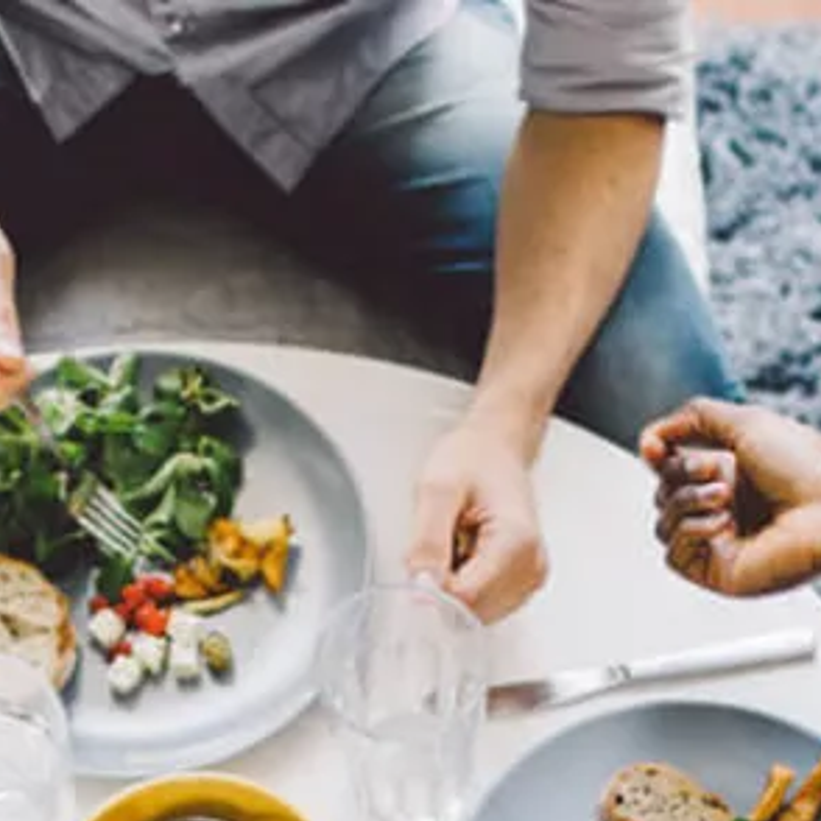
How far away does the gray dinner plate at 571,808 sit from the point where this was shot, in feet? Format: JSON
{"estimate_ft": 5.7}
Please estimate how far the knife at 652,671 lies from the gray dinner plate at 571,808. (in feet) Format: JSON
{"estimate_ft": 0.3}
Need depth of the knife at 652,671 from the camera. (in feet) Format: JSON
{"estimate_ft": 5.8}
